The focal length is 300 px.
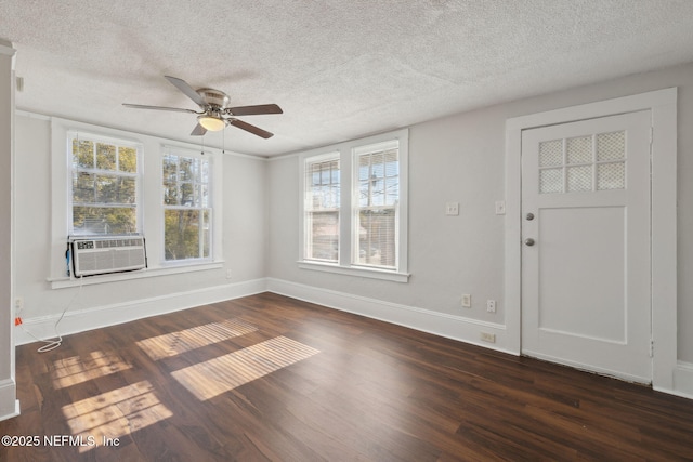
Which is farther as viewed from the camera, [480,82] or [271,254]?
[271,254]

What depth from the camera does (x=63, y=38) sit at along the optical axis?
1858 millimetres

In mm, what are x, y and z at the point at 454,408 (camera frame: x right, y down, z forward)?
(708, 1167, 1991)

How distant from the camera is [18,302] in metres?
3.04

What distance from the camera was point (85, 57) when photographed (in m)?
2.07

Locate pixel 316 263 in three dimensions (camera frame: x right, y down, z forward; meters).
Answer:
(-0.45, 0.49, 4.58)

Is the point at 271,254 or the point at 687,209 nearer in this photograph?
the point at 687,209

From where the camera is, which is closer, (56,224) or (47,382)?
(47,382)

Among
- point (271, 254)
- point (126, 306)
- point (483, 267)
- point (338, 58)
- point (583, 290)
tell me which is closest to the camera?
point (338, 58)

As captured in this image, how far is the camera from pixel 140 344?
9.90ft

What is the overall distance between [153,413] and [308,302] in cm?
279

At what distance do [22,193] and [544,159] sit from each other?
16.5 ft

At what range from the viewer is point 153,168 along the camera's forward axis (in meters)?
3.93

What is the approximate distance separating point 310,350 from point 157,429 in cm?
137

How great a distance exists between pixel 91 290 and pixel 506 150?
4.71 metres

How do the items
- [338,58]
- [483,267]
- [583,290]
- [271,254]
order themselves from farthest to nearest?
[271,254]
[483,267]
[583,290]
[338,58]

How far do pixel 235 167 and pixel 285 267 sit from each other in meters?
1.82

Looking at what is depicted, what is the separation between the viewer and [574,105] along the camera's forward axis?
2.55 metres

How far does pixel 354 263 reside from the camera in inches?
165

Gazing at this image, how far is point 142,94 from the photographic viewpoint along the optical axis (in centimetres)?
266

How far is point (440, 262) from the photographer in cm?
334

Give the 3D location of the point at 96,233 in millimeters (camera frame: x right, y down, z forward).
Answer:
(-2920, 25, 3545)

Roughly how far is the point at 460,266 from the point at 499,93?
1.68 m
